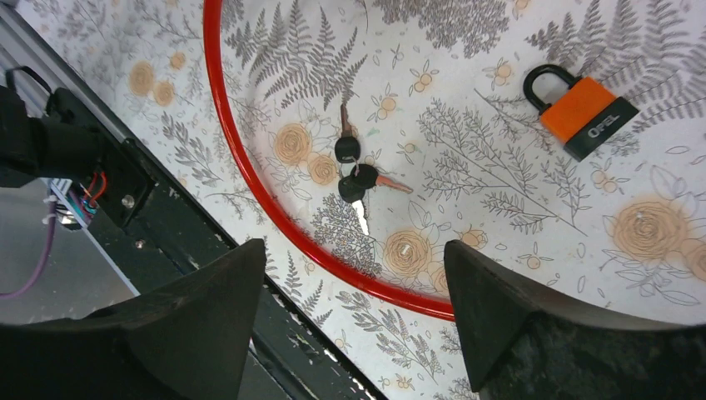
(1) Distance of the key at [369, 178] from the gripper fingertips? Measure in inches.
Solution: Around 6.5 inches.
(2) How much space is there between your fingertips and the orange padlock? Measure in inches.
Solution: Around 7.9 inches.
